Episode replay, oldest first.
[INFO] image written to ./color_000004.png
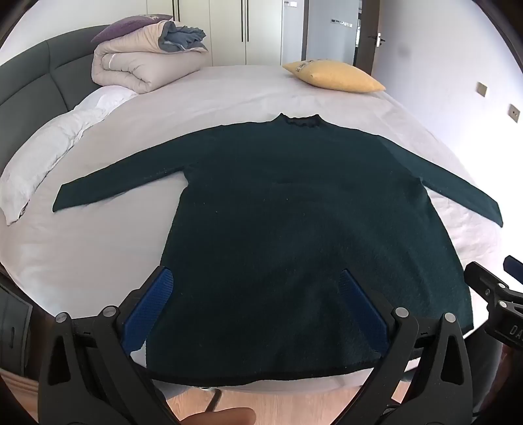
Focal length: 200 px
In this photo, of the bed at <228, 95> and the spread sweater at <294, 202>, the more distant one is the bed.
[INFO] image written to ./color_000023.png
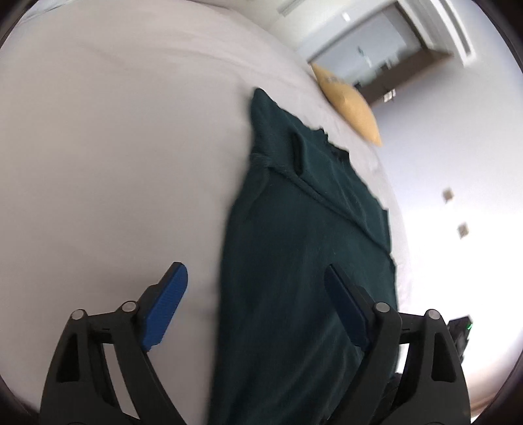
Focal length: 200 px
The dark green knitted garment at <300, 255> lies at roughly 21.4 centimetres from the camera.
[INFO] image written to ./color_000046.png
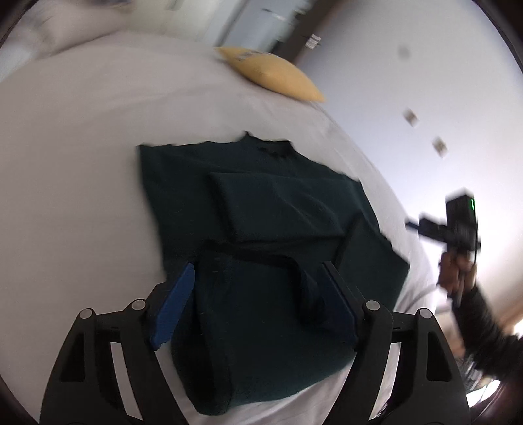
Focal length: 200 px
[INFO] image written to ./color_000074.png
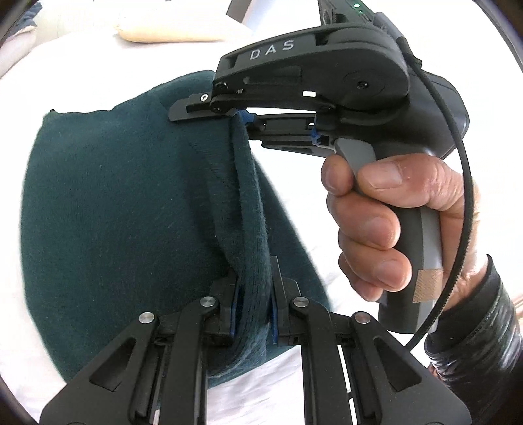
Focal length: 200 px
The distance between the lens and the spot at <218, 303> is 8.7 centimetres.
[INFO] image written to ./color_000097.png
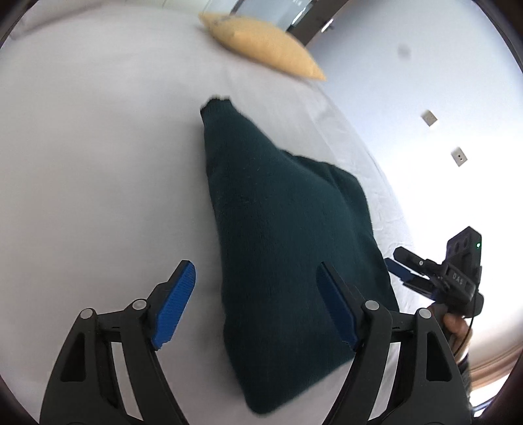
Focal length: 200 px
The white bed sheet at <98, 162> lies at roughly 13.6 centimetres from the camera.
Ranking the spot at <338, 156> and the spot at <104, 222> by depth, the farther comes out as the spot at <338, 156>.
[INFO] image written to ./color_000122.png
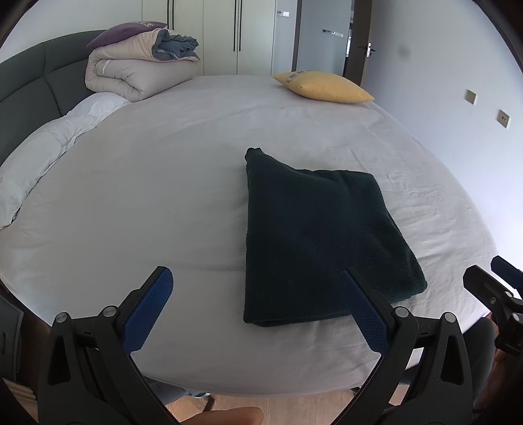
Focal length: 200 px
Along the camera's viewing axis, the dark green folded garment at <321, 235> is 24.8 centimetres out.
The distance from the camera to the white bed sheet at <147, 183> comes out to 34.3 centimetres.
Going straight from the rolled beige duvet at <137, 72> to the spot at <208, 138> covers 83.0 centimetres.
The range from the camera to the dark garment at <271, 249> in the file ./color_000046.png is 23.5 centimetres.
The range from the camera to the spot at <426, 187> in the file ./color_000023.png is 132.2 centimetres.
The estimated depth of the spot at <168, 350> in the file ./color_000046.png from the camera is 13.2 centimetres.
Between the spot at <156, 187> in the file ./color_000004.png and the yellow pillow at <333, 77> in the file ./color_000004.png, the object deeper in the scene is the yellow pillow at <333, 77> in the file ./color_000004.png.
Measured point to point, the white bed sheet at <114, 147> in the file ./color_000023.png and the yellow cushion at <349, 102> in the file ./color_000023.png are 82.7 centimetres apart.
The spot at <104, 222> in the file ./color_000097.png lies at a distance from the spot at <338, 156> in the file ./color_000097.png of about 41.4 centimetres.
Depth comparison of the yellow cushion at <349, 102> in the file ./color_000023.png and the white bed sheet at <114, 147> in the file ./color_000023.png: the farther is the yellow cushion.
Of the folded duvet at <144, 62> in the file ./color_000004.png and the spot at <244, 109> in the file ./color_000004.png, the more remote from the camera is the folded duvet at <144, 62> in the file ./color_000004.png.
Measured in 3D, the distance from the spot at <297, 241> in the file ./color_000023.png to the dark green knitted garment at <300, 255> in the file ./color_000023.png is 1.6 centimetres.
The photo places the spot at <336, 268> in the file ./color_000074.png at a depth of 22.3 centimetres.
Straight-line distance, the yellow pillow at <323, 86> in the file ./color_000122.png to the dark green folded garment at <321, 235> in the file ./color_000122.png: 73.4 centimetres.
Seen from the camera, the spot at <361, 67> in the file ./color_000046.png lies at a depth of 137.7 centimetres.
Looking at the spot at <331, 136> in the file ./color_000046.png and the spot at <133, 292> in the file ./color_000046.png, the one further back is the spot at <331, 136> in the file ./color_000046.png.
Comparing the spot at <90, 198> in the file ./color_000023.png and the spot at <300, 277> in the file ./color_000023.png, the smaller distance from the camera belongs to the spot at <90, 198> in the file ./color_000023.png.
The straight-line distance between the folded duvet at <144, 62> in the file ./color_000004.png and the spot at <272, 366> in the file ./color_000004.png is 136.1 centimetres.
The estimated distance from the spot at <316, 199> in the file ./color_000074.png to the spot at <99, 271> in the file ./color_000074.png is 26.2 centimetres.
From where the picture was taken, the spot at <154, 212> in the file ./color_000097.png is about 14.8 centimetres away.
